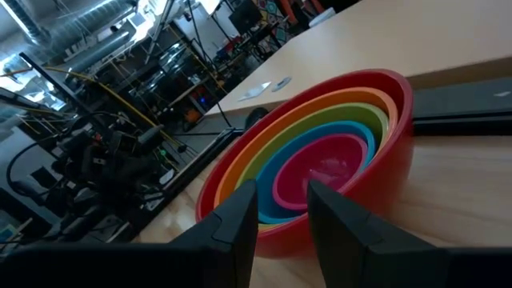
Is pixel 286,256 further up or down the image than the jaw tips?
In the image, pixel 286,256 appears further down.

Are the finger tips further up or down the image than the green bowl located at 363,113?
In the image, the finger tips appear further down.

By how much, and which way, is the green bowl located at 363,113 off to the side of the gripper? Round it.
Just about 4 inches to the right.

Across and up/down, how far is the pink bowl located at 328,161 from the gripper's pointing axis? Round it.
The sideways and vertical offset from the gripper's axis to the pink bowl located at 328,161 is 3 inches to the right and 3 inches down.

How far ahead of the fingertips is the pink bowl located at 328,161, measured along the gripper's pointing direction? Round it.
Around 8 inches forward.

